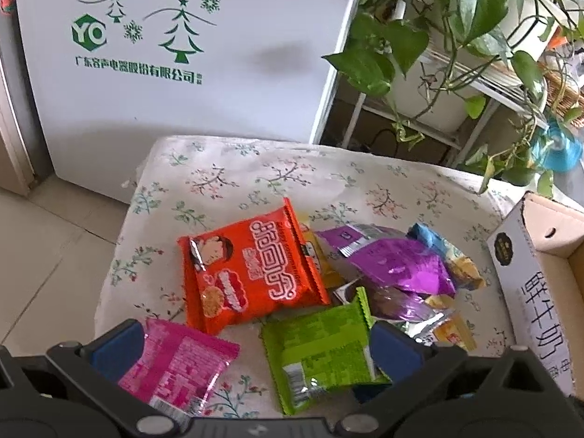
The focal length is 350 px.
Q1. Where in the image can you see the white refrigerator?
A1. (187, 44)

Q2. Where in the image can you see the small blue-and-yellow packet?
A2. (448, 258)

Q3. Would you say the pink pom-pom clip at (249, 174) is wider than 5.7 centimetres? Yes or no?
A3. The camera can't see the pink pom-pom clip from here.

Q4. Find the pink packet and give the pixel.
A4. (180, 366)

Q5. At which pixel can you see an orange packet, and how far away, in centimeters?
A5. (252, 270), 25 centimetres

